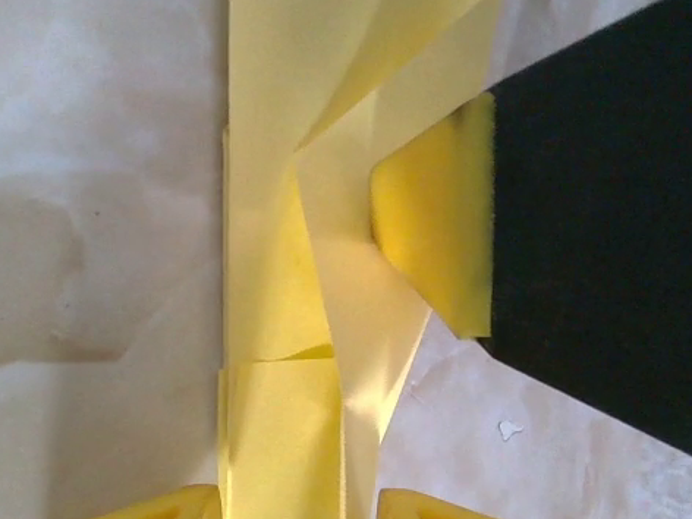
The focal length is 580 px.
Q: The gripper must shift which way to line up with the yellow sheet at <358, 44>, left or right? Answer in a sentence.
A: With respect to the fingers, the yellow sheet at <358, 44> is located on the right.
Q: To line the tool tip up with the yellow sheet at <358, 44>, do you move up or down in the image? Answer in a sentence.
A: For the jaws to point directly at the yellow sheet at <358, 44>, the camera frame direction is up.
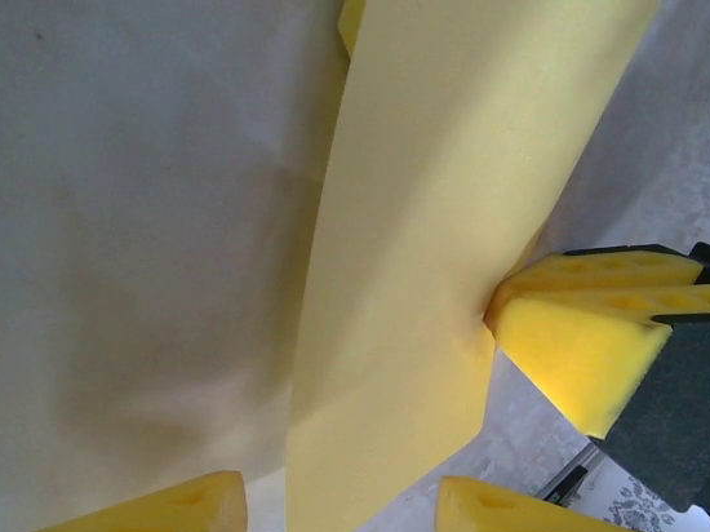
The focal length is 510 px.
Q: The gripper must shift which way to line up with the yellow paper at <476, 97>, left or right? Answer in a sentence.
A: With respect to the fingers, the yellow paper at <476, 97> is located on the right.
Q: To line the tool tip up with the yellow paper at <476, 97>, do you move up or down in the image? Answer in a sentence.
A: For the jaws to point directly at the yellow paper at <476, 97>, the camera frame direction is up.
